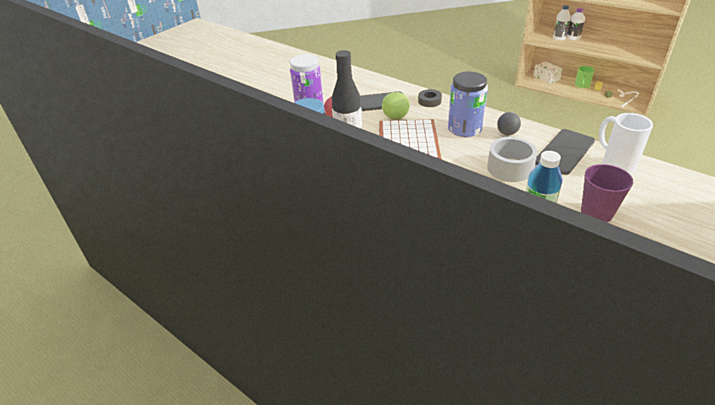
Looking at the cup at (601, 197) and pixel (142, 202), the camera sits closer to the cup at (601, 197).
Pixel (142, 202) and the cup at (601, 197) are 93.2 cm apart.
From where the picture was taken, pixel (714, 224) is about 91.8 cm away.
